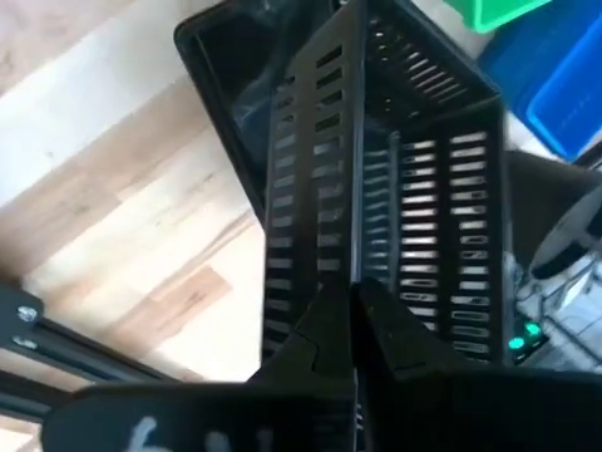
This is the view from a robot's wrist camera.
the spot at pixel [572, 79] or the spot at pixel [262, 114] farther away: the spot at pixel [572, 79]
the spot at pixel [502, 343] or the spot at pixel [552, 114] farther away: the spot at pixel [552, 114]
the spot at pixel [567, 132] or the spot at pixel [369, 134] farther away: the spot at pixel [567, 132]
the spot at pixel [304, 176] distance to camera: 5.1in
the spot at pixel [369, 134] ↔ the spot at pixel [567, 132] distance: 9.8in
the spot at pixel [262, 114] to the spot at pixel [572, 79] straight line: 12.2in
